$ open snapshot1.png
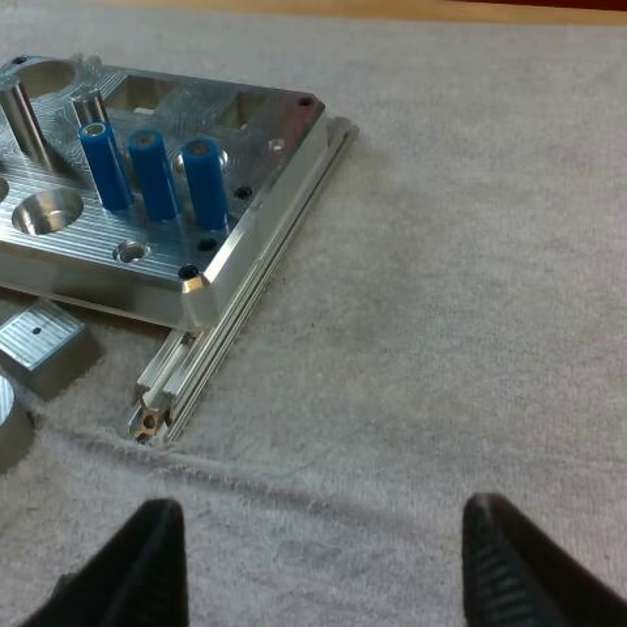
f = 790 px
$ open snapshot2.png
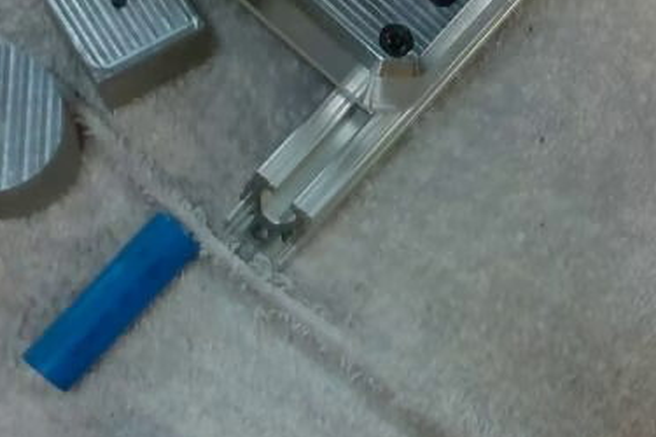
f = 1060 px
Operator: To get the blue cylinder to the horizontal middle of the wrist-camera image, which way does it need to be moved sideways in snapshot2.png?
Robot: Right
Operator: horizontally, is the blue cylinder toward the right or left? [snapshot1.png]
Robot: Left
